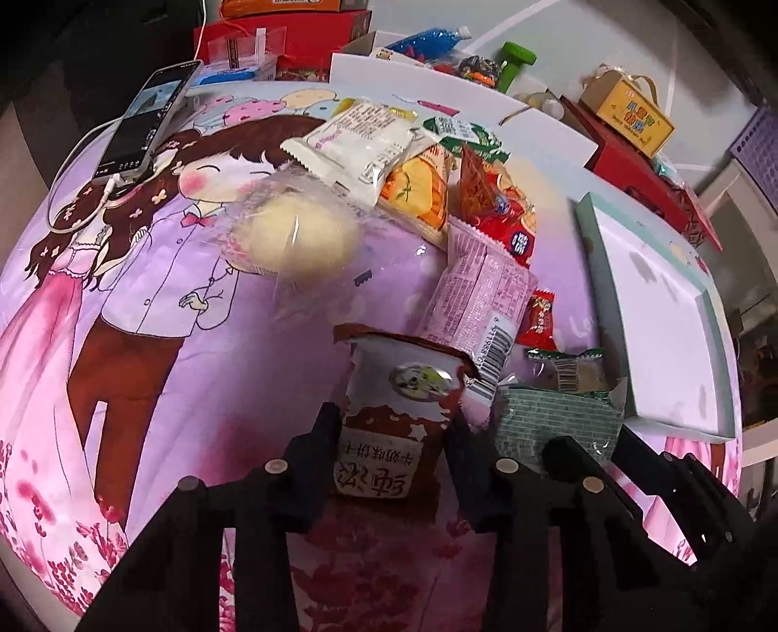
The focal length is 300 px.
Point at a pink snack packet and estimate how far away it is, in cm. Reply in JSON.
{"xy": [482, 295], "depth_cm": 13.3}
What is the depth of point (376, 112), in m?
0.15
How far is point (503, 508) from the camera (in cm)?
6.3
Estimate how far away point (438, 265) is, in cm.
18.1
